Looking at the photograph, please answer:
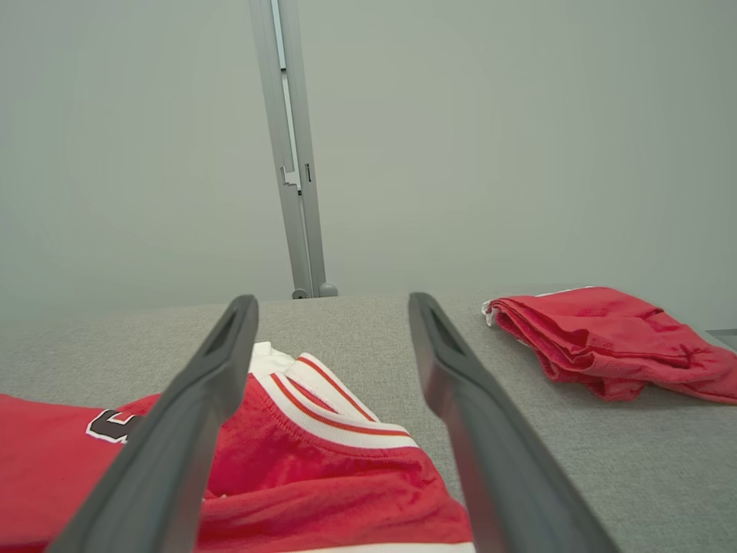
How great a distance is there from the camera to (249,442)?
21.6cm

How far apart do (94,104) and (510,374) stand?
0.793m

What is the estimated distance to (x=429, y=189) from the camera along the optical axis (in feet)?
2.370

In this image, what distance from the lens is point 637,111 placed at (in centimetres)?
69.5

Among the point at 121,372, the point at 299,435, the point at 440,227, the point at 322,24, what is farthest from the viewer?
the point at 440,227

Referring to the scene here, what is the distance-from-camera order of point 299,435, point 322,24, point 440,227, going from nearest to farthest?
point 299,435 → point 322,24 → point 440,227

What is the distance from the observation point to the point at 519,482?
0.210 ft

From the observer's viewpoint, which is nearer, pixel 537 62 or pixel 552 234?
pixel 537 62

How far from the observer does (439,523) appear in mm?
212

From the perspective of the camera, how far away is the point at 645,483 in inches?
9.89

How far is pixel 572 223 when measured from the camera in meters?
0.758

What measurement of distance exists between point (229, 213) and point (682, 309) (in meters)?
0.936

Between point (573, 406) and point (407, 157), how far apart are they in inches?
20.12

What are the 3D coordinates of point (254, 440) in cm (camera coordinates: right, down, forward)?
(-6.7, 9.7, 21.7)

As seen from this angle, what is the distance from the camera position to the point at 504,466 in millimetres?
67

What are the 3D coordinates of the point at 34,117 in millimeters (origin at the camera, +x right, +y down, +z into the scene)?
(-627, -303, 621)

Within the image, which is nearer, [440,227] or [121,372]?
[121,372]

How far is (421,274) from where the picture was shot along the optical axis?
779 mm

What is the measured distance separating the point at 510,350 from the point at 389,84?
0.501 meters

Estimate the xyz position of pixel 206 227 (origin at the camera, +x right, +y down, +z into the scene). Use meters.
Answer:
(-0.324, -0.097, 0.720)

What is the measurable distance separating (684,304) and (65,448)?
1041 mm

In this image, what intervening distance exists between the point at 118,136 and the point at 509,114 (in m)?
0.710
